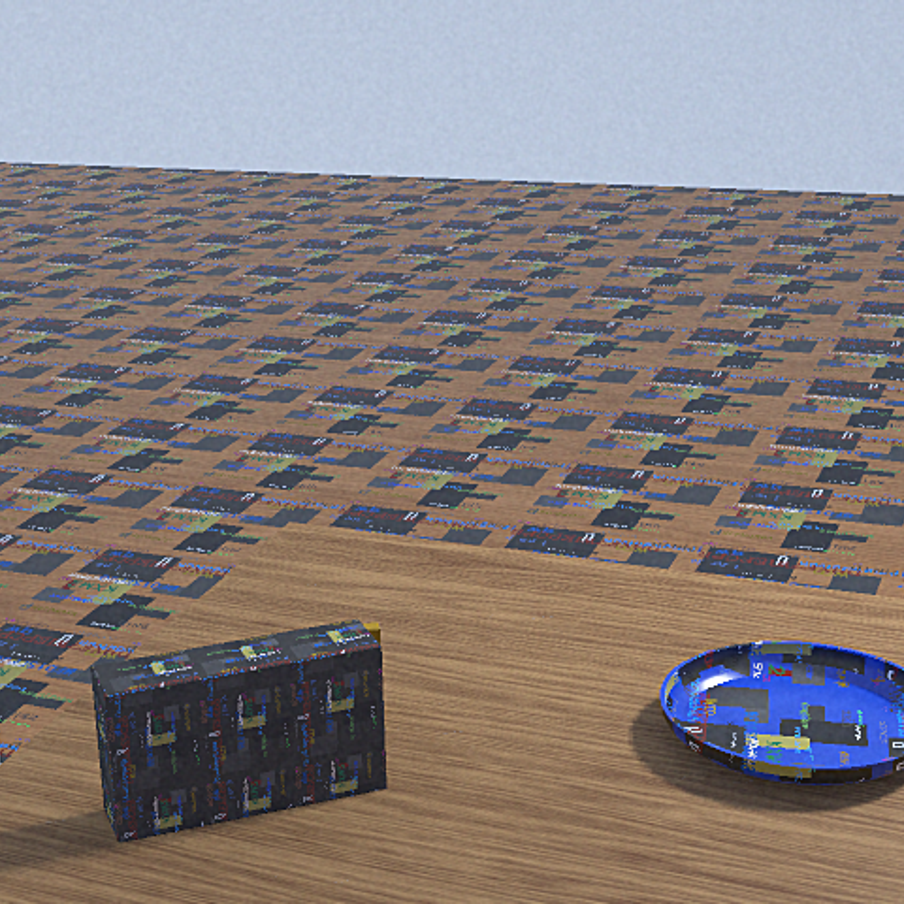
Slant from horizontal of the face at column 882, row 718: 0 deg
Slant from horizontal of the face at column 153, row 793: 90 deg
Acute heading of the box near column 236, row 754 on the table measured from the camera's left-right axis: 22 deg
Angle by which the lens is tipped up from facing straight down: 70 deg
